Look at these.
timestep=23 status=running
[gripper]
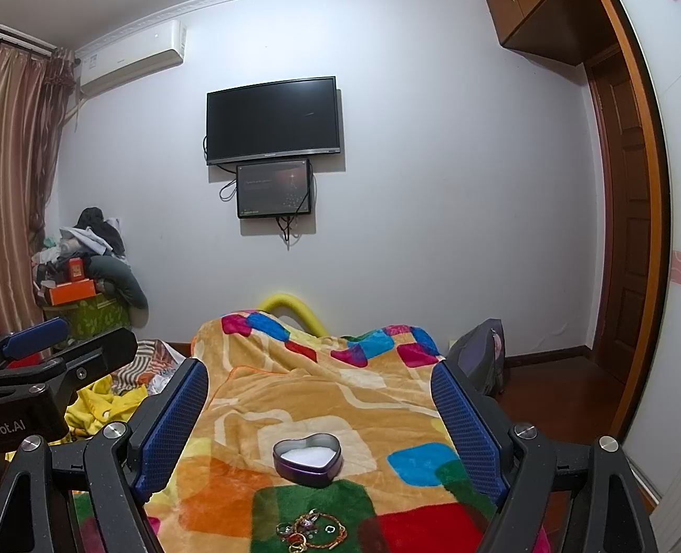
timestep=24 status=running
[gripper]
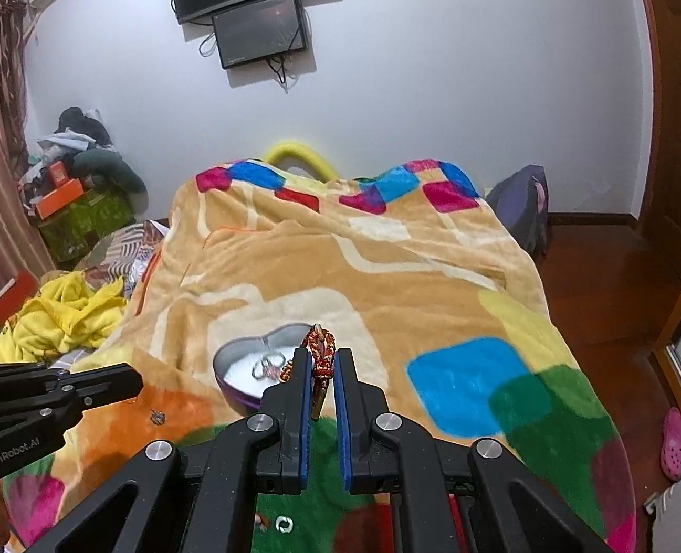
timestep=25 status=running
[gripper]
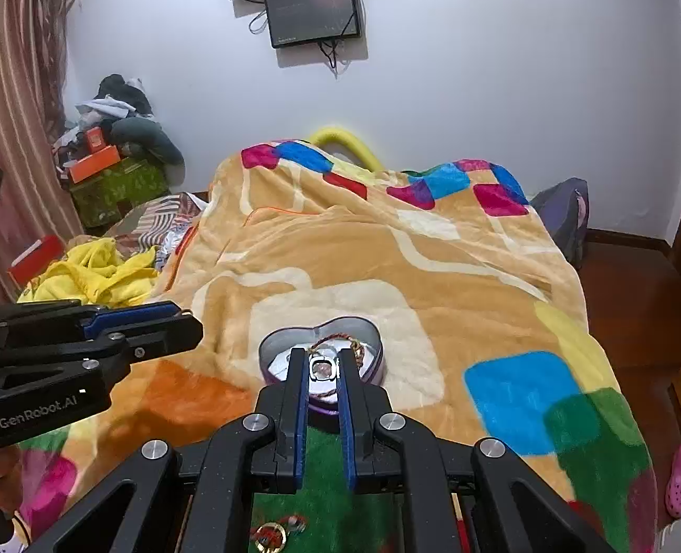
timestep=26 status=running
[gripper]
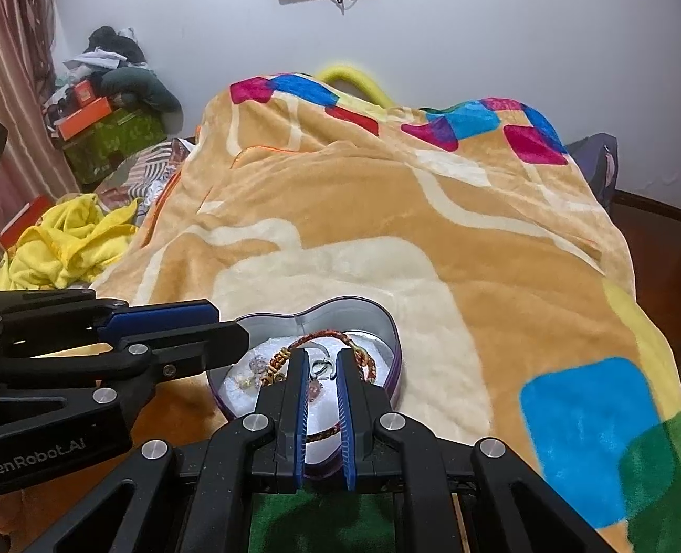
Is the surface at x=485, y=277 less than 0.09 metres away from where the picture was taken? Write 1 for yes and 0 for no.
0

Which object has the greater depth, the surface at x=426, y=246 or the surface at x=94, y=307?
the surface at x=426, y=246

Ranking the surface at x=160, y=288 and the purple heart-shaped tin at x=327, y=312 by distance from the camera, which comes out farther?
The surface at x=160, y=288 is the more distant one.

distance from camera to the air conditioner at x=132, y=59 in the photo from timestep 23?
About 1.40 metres from the camera.

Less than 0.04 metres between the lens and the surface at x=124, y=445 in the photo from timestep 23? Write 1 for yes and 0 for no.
0

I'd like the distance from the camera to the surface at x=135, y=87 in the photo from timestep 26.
Maybe 1.17 metres.

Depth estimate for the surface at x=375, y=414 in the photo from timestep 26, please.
Maybe 0.09 metres.

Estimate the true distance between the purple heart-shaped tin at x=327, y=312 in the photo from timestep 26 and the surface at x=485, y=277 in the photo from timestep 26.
Just about 0.12 metres.

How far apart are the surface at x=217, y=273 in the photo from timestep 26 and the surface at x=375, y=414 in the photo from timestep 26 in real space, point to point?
Best guess: 0.19 metres.

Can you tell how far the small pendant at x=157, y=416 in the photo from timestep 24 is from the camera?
0.23 metres, roughly.

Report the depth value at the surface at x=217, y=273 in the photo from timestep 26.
The surface at x=217, y=273 in the photo from timestep 26 sits about 0.24 metres away.

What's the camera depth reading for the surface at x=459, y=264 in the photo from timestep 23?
Roughly 1.74 metres from the viewpoint.

